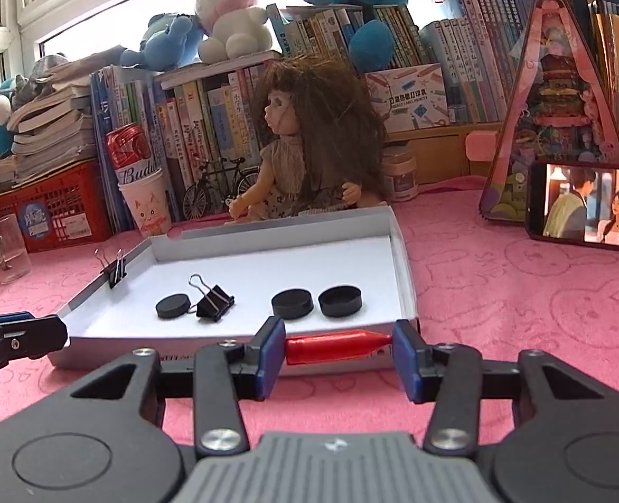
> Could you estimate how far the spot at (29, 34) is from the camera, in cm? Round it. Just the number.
75
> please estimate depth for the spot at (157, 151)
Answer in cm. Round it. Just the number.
64
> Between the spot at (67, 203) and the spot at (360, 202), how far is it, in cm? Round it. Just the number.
55
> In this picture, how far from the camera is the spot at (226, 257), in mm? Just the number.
455
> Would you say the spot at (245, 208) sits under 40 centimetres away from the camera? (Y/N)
N.
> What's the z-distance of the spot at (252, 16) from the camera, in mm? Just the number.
591
